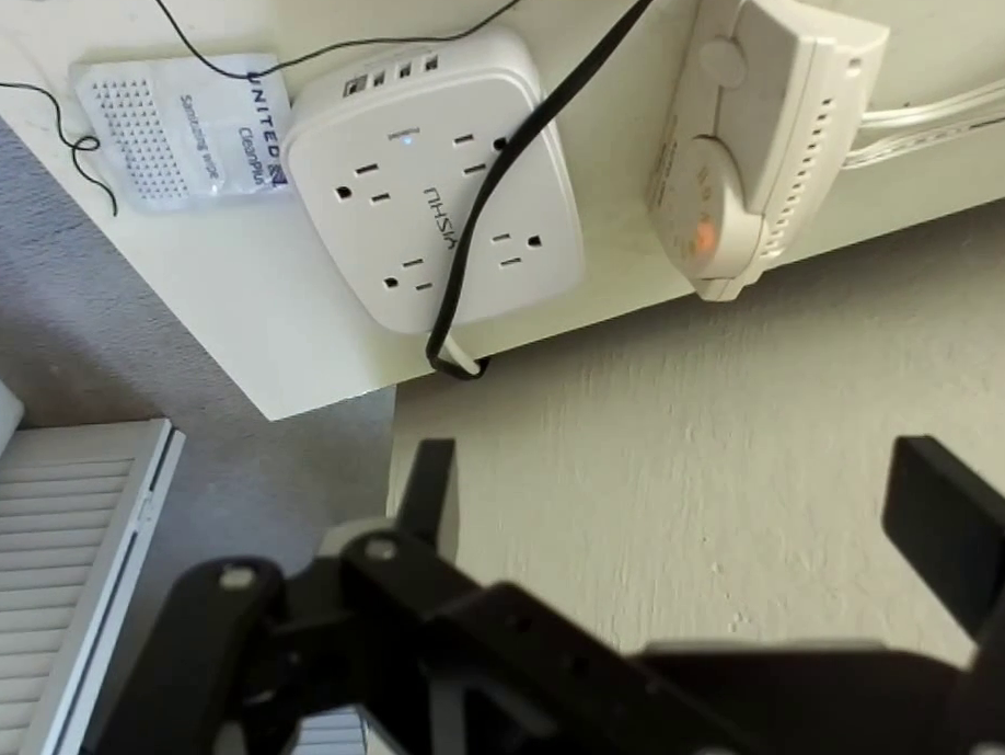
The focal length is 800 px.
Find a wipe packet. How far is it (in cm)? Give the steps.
Position in the image: (182, 130)
Edges: (178, 58), (192, 208)
Size in pixels = sqrt((192 - 178)**2 + (208 - 58)**2) = 151 px
Physical size ~ 6.3 cm
Depth = focal length * physical size / size in pixels = 800 * 6.3 / 151 = 33.4 cm
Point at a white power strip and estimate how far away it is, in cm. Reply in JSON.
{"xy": [438, 183], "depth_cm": 30.3}
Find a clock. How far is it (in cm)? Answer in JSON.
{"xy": [751, 130], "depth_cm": 27.6}
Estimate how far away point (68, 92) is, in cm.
31.2
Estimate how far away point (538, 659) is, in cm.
8.6
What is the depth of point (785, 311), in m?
0.430
